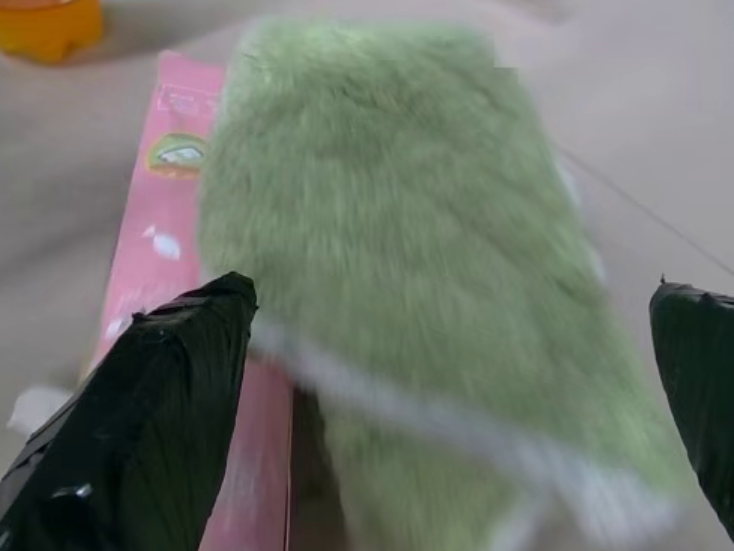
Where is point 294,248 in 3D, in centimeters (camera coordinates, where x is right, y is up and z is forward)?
(-1.5, 0.6, 12.5)

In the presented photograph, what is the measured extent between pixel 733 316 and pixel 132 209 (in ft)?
0.450

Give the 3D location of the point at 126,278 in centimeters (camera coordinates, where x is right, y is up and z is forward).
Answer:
(-5.7, -0.1, 14.2)

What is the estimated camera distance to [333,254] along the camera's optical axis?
0.122 metres

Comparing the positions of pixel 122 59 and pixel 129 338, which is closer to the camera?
pixel 129 338

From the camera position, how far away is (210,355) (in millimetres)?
83

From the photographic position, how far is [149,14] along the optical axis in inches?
12.72

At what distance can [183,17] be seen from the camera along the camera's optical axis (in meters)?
0.325

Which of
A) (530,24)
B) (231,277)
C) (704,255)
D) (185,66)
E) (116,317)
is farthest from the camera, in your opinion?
(530,24)

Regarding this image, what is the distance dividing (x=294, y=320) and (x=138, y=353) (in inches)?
1.88

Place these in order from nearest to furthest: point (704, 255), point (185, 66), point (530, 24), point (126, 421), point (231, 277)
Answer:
point (126, 421), point (231, 277), point (185, 66), point (704, 255), point (530, 24)

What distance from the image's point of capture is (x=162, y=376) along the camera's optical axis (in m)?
0.070

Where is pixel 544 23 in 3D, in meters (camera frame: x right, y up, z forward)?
(0.113, 0.161, 0.365)

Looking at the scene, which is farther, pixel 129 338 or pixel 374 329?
pixel 374 329

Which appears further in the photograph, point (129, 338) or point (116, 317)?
point (116, 317)

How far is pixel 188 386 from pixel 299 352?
43mm

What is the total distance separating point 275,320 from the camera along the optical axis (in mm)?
118

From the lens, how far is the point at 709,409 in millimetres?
83

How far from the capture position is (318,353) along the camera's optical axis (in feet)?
0.387

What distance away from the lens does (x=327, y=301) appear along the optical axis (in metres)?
0.120

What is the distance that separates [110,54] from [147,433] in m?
0.289

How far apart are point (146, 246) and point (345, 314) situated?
58mm
